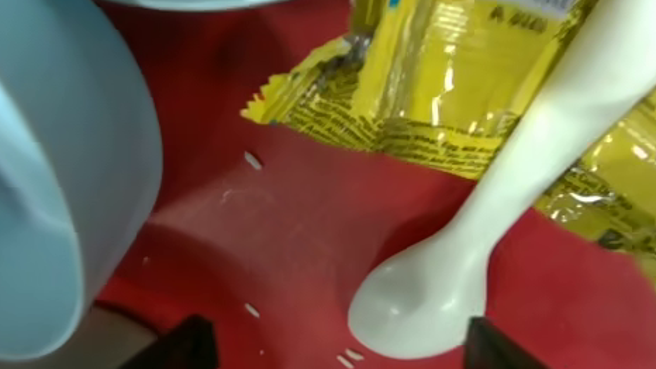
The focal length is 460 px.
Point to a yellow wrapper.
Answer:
(480,44)

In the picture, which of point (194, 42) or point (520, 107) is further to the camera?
point (194, 42)

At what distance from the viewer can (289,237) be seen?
13.7cm

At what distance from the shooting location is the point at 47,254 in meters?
0.16

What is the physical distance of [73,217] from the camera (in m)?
0.09

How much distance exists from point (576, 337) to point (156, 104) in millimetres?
132

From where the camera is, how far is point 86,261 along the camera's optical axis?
0.10 metres

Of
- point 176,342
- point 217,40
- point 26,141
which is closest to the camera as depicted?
point 176,342

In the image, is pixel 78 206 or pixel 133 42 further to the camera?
pixel 133 42

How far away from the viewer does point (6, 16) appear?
88mm

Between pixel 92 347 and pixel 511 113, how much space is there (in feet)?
0.52

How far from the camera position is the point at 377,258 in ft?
0.43

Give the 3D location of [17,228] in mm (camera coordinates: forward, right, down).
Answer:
(164, -111, 16)

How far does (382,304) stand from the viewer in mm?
127

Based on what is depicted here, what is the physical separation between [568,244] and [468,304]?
29mm

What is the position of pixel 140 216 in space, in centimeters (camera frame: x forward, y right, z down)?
(12.3, -5.0, 0.8)

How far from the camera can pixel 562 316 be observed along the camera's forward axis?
0.12 metres

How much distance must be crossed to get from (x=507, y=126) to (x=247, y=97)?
0.07m
